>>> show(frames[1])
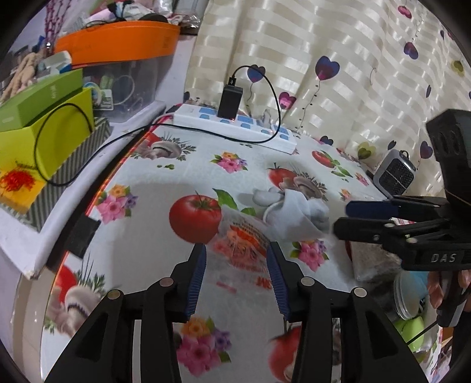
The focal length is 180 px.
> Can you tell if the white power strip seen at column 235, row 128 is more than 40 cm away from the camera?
no
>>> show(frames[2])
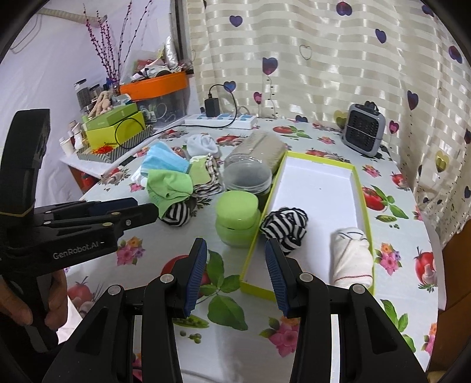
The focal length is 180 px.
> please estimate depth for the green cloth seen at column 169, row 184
I'd estimate 29.6 cm.
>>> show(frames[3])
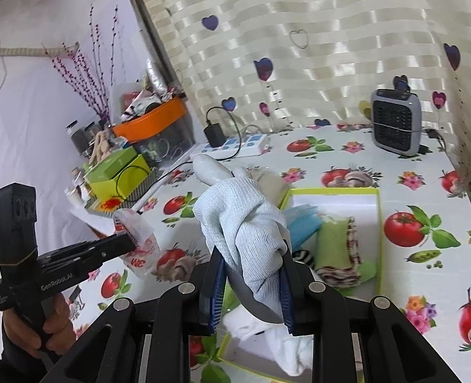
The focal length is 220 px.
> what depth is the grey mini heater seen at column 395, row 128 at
Estimated at 32.6 cm.
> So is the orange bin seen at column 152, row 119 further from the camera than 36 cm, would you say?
yes
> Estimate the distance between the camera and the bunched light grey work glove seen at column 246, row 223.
Its depth is about 9.9 cm.
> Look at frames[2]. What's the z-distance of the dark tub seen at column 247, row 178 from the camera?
Looks like 24.8 cm.
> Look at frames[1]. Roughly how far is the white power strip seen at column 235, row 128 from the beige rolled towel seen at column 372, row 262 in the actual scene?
Best guess: 31.6 cm.
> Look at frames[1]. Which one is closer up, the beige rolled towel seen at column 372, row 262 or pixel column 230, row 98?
The beige rolled towel seen at column 372, row 262 is the nearer one.
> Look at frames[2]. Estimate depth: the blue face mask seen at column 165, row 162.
30.3 cm, roughly.
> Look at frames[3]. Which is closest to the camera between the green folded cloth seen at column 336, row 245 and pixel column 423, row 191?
Closer: the green folded cloth seen at column 336, row 245
